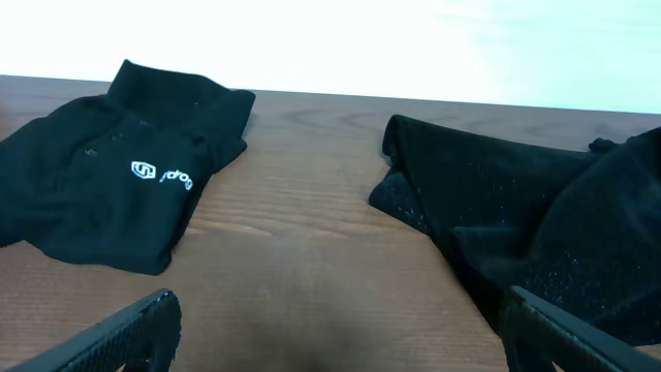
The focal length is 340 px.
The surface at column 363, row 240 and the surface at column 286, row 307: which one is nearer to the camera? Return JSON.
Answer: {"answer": "surface at column 286, row 307"}
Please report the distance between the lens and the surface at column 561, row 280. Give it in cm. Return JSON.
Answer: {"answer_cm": 29.7}
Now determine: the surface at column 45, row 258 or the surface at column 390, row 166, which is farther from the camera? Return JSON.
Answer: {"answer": "surface at column 390, row 166"}
